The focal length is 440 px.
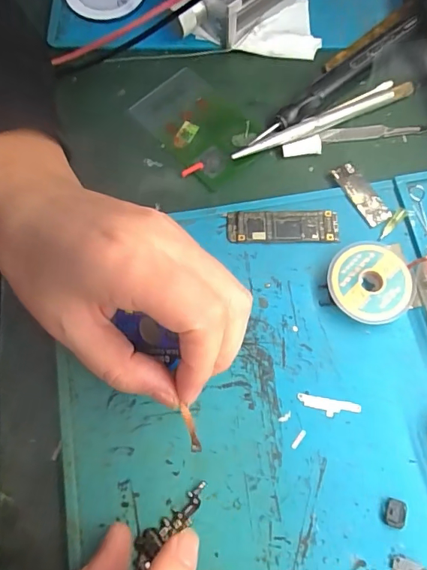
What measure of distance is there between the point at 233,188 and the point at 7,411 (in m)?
0.179

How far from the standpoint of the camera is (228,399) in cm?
23.1

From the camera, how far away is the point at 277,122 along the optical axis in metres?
0.277

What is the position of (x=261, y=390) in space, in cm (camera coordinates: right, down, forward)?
(2.5, 5.5, 23.2)

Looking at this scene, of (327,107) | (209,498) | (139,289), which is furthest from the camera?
(327,107)

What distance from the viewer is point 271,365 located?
0.235 metres

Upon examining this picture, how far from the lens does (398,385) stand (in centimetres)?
23.1

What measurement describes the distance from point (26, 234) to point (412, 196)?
0.713ft

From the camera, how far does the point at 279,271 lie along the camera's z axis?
0.253 meters

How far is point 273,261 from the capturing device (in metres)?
0.254

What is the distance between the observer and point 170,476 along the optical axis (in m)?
0.218

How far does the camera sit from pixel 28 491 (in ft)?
0.714

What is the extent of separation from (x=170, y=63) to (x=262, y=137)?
90 millimetres

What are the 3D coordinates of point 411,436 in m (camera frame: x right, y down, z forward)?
(0.100, 0.077, 0.222)

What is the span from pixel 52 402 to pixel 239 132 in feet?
0.647

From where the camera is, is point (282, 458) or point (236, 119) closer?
point (282, 458)

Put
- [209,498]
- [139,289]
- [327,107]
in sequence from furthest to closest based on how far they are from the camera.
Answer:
[327,107], [209,498], [139,289]

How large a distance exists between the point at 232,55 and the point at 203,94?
0.036m

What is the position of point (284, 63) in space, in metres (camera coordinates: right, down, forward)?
(0.049, -0.153, 0.305)

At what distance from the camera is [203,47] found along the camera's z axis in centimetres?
30.6

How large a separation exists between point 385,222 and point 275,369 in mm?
109

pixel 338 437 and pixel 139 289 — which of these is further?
pixel 338 437

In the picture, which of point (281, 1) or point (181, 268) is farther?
point (281, 1)
